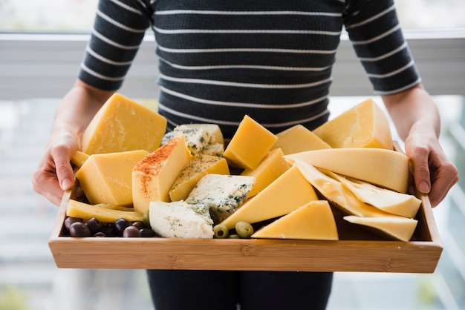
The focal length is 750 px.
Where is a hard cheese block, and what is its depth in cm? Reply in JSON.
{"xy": [362, 165], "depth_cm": 99.6}
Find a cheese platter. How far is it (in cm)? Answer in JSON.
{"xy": [244, 206], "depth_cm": 95.8}
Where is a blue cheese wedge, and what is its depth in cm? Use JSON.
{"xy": [221, 193], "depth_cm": 97.2}
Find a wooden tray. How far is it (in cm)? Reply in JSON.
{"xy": [256, 251], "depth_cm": 92.1}
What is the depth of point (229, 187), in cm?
98.0
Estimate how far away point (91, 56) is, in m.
1.233
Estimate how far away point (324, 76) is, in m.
1.254
